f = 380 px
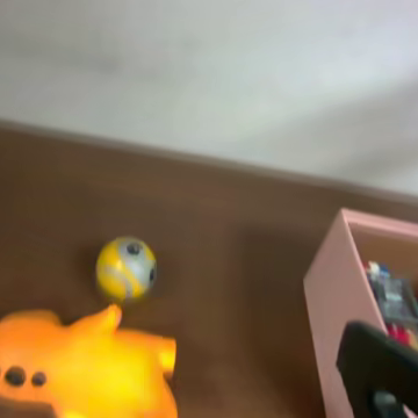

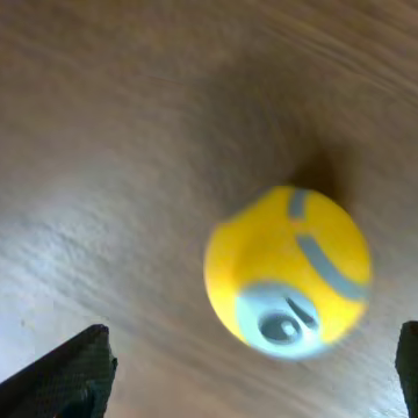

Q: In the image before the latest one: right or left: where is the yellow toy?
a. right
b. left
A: b
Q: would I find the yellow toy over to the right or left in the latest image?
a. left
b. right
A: b
